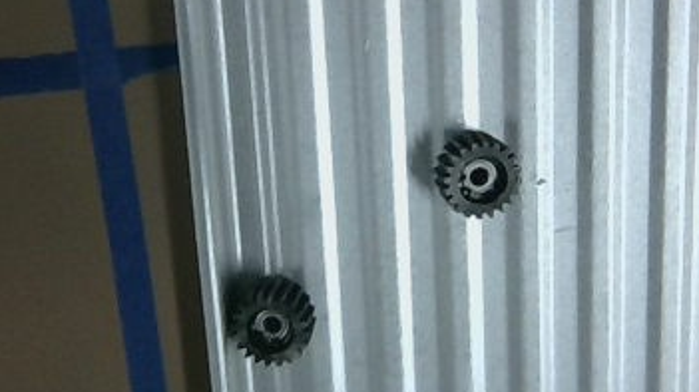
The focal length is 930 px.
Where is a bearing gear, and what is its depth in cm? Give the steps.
Pixel: (478, 172)
Opposite edges: (447, 144), (507, 204)
Size in the image = sqrt((507 - 447)^2 + (204 - 144)^2) = 85 px
True size ≈ 2.2 cm
Depth = focal length * true size / size in the image = 930 * 2.2 / 85 = 24.1 cm
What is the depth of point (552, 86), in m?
0.249
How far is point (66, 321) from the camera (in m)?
0.258
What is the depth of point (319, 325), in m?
0.260
